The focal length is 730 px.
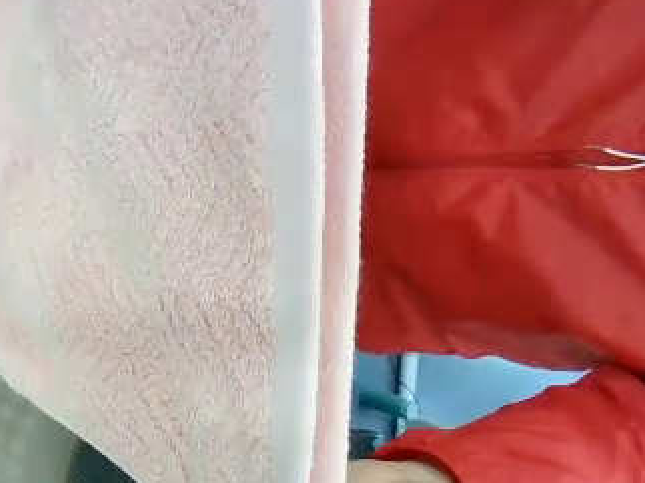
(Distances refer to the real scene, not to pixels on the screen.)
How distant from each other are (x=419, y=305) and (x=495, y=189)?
153 mm

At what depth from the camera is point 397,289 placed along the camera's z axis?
663 millimetres

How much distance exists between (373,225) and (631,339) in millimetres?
249

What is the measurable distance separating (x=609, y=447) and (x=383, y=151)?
31.5 cm

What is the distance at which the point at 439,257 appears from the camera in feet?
1.964

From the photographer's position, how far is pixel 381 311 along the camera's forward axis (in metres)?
0.706

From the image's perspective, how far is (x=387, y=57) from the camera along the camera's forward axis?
2.076 ft

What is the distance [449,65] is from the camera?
1.888 ft

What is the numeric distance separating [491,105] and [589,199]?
0.105m

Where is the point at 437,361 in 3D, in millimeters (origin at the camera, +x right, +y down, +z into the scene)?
(382, 385, 2339)

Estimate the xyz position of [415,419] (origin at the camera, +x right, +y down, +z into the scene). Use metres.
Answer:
(0.299, 0.548, 2.212)

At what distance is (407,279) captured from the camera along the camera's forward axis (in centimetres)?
64.3

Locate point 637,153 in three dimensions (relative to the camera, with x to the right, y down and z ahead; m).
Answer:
(0.227, -0.068, 0.489)

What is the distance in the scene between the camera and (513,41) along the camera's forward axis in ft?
1.755

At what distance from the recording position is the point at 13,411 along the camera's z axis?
1.809 feet

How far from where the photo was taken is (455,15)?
23.20 inches

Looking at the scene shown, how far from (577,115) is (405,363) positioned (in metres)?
1.781

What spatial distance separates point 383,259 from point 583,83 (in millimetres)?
245
